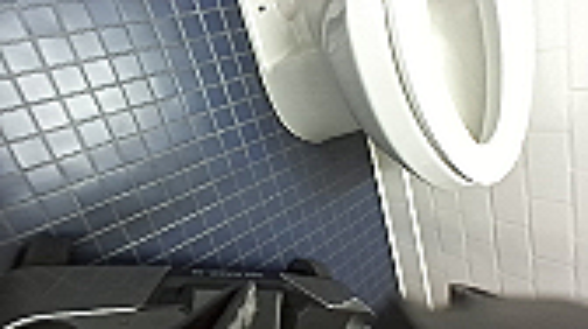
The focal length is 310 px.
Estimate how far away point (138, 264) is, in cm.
66.3
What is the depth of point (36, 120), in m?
0.558
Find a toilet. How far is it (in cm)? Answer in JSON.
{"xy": [404, 71], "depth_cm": 41.0}
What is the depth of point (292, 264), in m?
0.878
